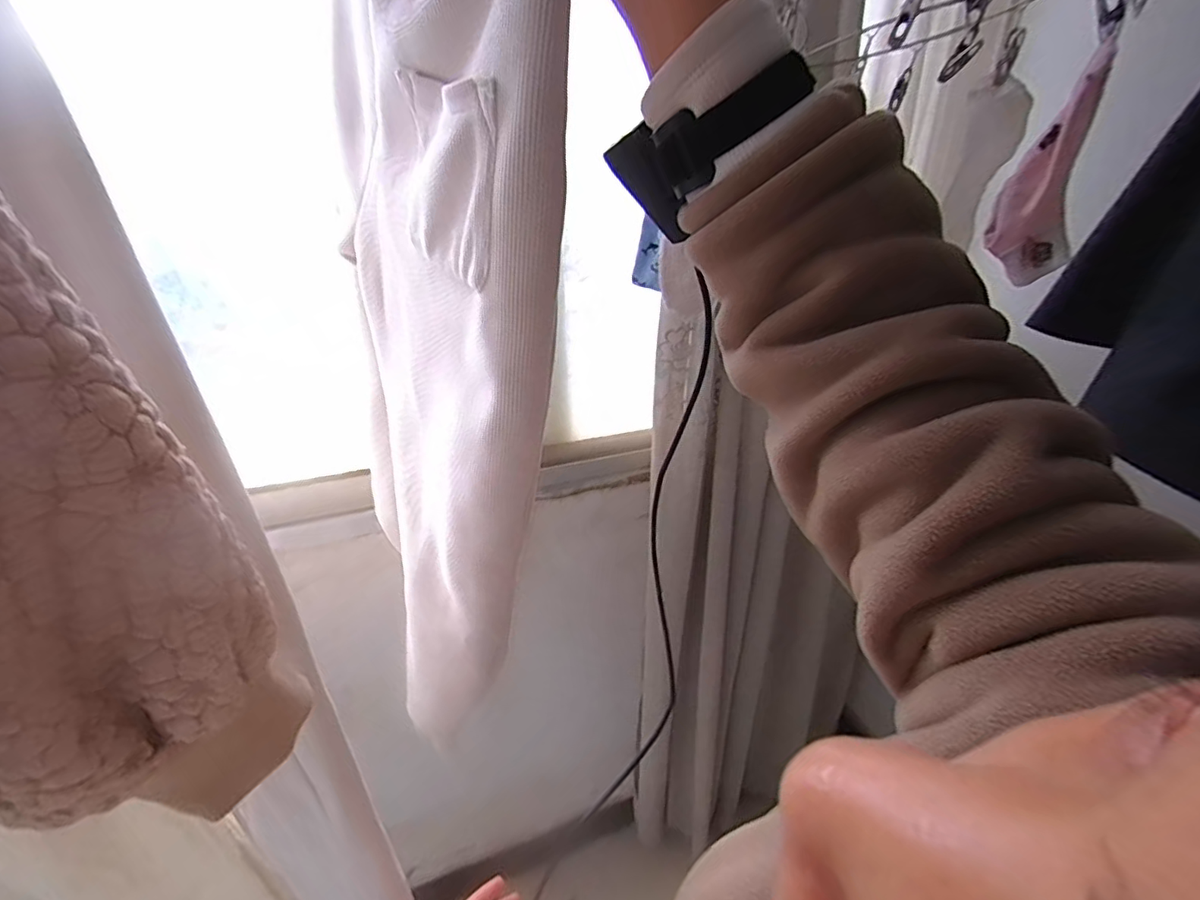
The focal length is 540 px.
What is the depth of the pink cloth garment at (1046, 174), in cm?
50.9
